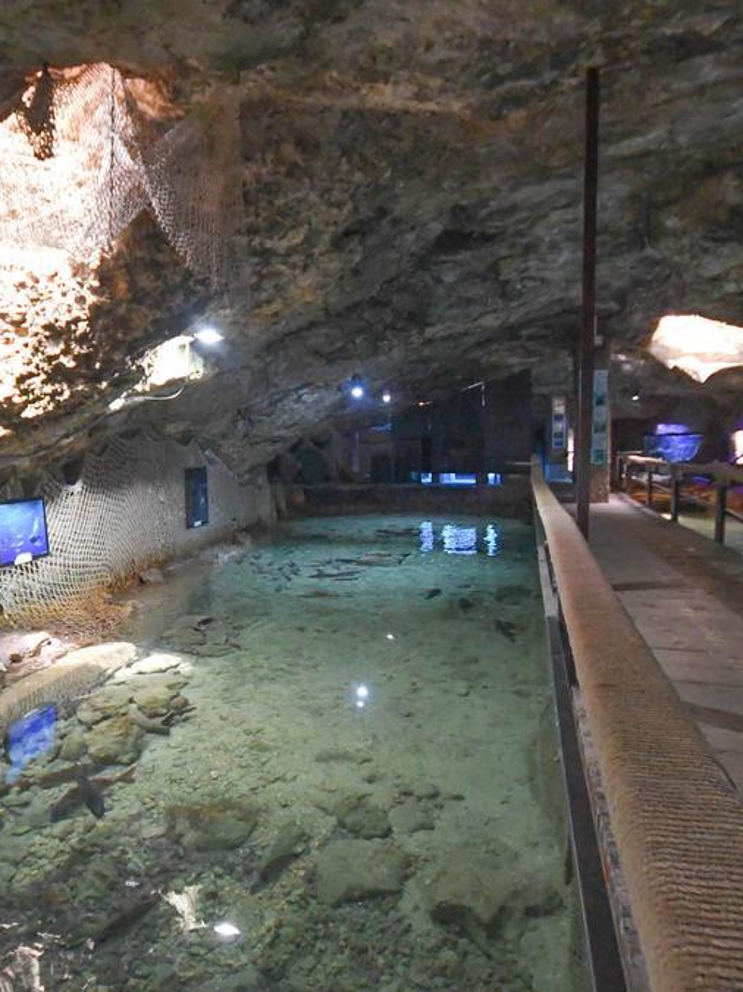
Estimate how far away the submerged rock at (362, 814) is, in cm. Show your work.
Endpoints: (334, 817), (389, 817)
Real span: about 34.9 cm
Span in pixels = 389 - 334 = 55 px
Focal length: about 650 px
Depth = focal length * real span / span in pixels = 650 * 34.9 / 55 = 412.5 cm
